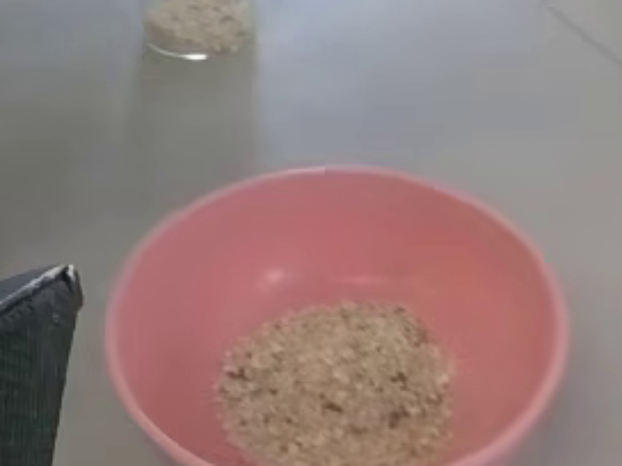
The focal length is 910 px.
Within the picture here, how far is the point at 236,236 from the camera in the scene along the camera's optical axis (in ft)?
1.023

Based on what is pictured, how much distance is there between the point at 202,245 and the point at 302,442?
7.3 cm

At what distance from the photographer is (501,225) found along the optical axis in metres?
0.296

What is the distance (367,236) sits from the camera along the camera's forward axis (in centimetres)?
32.4

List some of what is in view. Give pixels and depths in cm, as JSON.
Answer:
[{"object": "bowl", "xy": [186, 407], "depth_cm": 28.3}]

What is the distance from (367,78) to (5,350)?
39.8cm

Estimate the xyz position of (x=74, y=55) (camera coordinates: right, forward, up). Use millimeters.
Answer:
(-128, 488, 96)

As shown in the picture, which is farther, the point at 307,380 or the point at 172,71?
the point at 172,71

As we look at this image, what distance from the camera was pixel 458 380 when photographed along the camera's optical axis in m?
0.292

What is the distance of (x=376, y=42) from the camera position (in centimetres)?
49.4

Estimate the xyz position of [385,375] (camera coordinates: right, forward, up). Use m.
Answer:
(0.025, 0.299, -0.047)

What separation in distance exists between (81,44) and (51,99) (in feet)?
0.179

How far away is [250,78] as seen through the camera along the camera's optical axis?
1.530 feet

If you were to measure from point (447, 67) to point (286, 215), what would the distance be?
0.191 m

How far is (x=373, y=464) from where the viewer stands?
27.1 centimetres

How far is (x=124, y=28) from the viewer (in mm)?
510

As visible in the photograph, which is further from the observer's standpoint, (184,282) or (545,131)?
(545,131)
